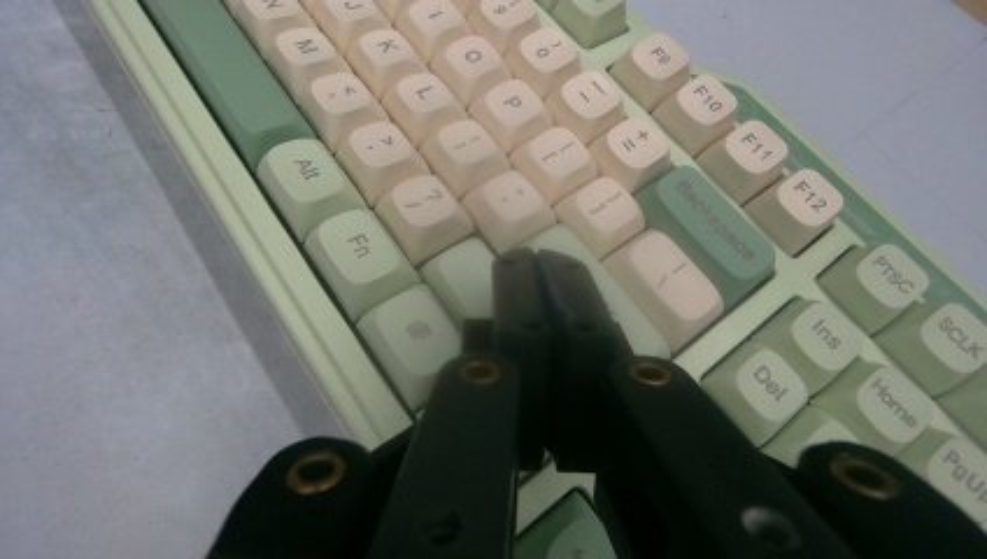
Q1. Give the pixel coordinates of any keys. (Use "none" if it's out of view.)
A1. (513, 210)

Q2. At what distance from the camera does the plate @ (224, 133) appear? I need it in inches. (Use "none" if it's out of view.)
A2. none

